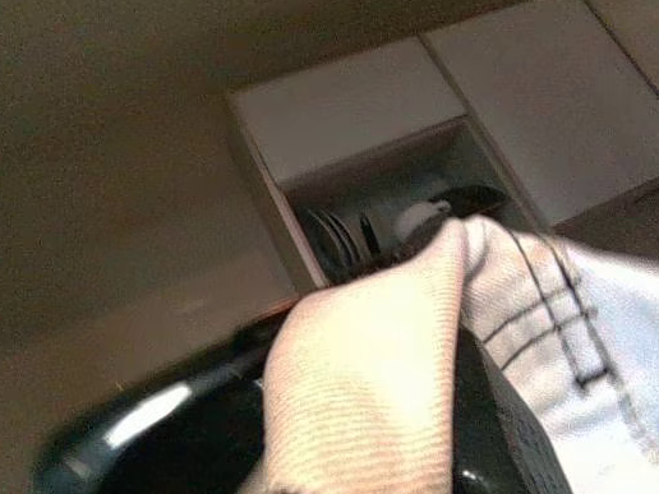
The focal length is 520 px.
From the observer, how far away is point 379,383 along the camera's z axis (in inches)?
2.44

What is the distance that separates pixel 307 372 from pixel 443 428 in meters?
0.018

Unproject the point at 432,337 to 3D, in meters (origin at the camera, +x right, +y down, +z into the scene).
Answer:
(0.014, 0.012, 0.068)

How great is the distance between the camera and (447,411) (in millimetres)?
60

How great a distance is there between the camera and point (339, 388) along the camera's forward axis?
0.061m

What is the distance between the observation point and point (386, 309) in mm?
73

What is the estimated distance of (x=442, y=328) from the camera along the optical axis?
2.73 inches

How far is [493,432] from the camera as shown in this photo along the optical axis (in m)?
0.059

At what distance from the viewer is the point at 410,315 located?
0.071m

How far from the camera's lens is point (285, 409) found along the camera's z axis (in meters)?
0.062

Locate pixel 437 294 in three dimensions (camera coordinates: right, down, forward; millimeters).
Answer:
(16, 7, 76)

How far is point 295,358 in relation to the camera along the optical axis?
0.222 ft

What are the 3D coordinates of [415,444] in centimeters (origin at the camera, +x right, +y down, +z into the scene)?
(1.0, 2.2, 5.7)
